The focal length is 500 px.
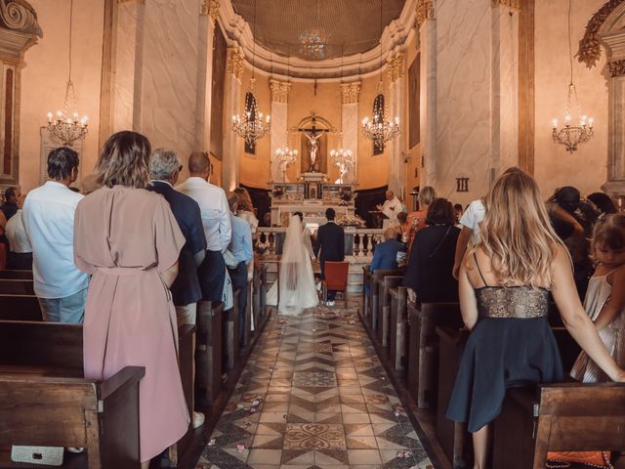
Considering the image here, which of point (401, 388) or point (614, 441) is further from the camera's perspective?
point (401, 388)

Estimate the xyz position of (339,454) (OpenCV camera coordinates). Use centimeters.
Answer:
(18, 144, 326)

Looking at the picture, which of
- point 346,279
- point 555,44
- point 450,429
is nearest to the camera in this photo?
point 450,429

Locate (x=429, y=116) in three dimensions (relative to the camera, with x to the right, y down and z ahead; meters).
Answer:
(2.97, -2.99, 12.70)

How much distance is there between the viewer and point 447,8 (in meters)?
12.0

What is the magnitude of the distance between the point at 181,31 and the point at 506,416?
10946mm

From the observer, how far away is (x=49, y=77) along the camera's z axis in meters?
8.64

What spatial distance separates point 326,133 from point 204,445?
19.7 meters

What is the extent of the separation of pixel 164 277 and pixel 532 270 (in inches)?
68.7

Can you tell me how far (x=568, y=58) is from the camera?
963 centimetres

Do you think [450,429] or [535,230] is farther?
[450,429]

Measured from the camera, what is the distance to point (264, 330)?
680 centimetres

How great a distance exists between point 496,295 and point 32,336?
2491 millimetres

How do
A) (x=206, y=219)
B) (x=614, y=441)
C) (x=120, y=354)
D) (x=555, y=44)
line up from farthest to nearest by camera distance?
1. (x=555, y=44)
2. (x=206, y=219)
3. (x=120, y=354)
4. (x=614, y=441)

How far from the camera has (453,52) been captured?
1163 centimetres

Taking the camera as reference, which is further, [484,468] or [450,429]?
[450,429]

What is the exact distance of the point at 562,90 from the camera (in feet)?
31.8

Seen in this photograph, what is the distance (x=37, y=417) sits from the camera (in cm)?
185

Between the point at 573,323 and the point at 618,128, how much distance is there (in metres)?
8.44

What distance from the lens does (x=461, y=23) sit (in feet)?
37.1

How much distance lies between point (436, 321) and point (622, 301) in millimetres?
1538

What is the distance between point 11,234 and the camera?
5332 millimetres

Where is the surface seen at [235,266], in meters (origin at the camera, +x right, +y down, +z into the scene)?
(-0.80, 0.33, 5.21)
